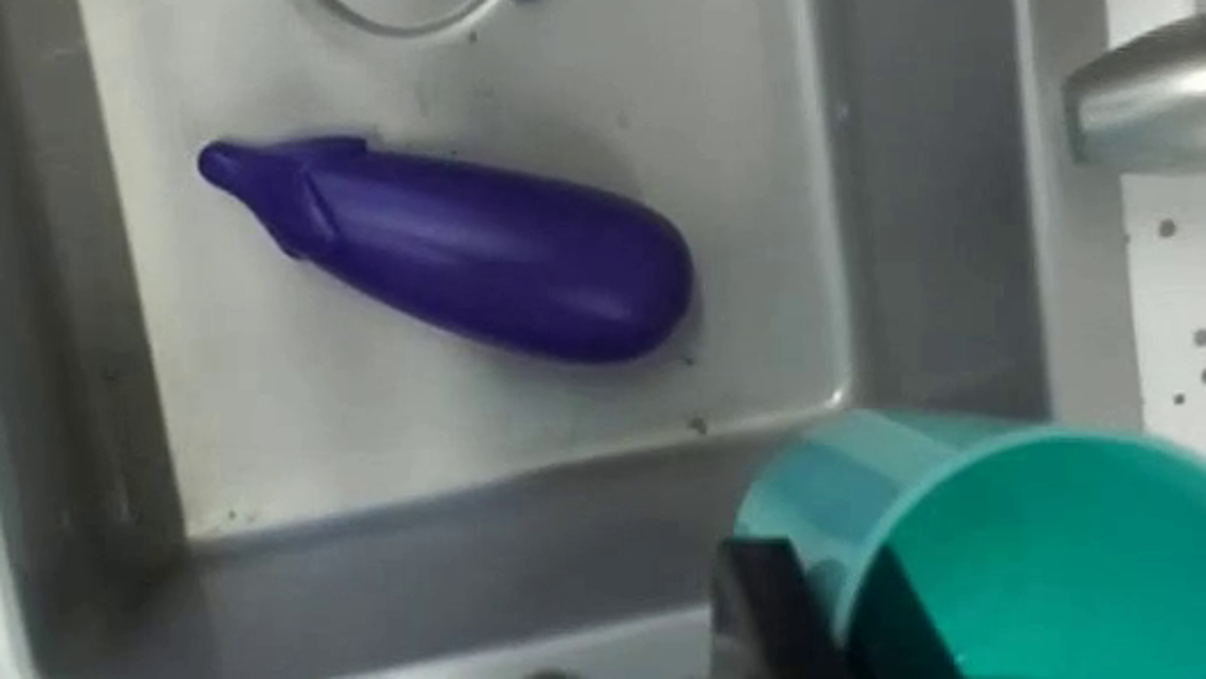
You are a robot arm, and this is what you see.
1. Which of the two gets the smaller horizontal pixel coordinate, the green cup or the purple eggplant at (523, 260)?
the purple eggplant
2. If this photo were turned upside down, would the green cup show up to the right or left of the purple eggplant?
left
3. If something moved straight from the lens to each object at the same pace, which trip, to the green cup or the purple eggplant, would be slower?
the purple eggplant
